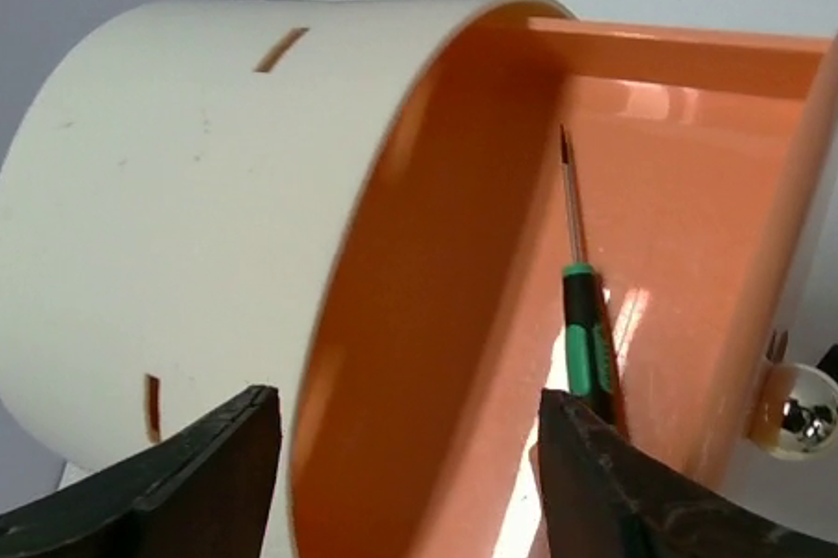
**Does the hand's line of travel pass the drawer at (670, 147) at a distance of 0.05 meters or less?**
No.

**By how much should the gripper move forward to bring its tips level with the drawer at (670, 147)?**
Roughly 0.101 meters.

